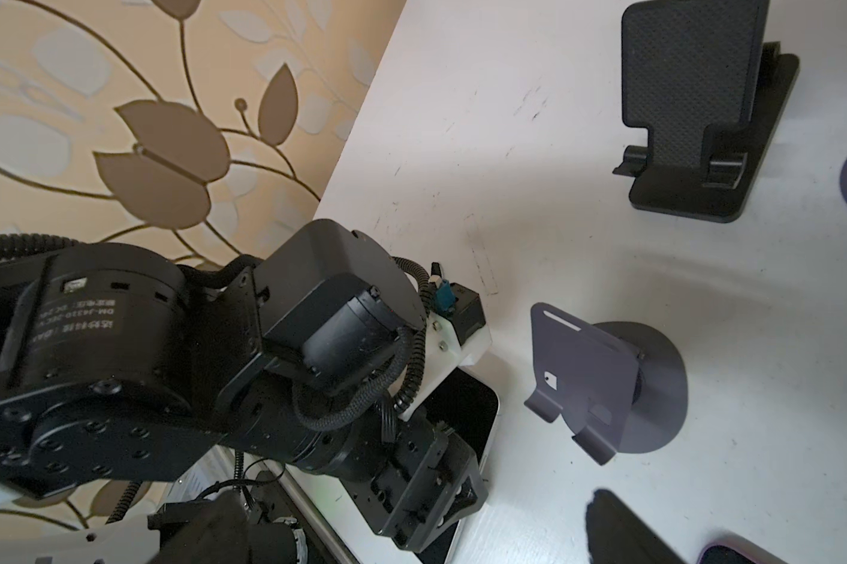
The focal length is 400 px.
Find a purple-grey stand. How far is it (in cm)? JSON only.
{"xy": [608, 369], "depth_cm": 19.8}
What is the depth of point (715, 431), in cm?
23.8
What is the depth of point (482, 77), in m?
0.46
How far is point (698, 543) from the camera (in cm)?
22.8
